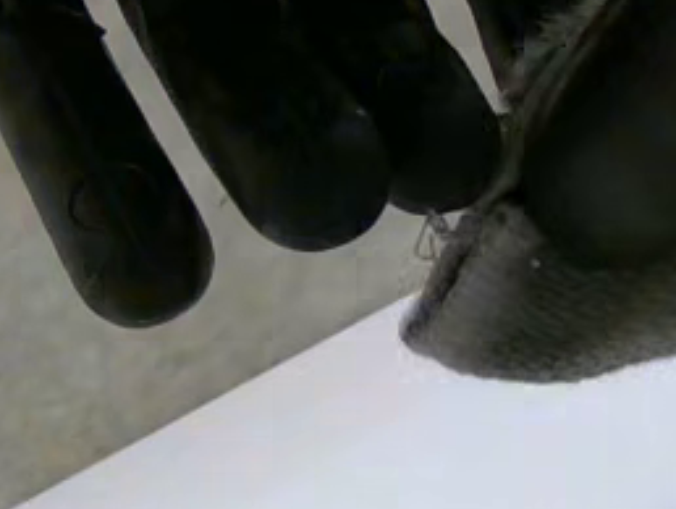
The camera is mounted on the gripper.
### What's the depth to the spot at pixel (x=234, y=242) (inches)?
22.9

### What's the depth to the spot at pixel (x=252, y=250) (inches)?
23.0

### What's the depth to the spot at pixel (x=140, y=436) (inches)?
22.6

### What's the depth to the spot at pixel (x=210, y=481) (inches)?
18.7

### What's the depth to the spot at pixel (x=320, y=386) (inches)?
20.8

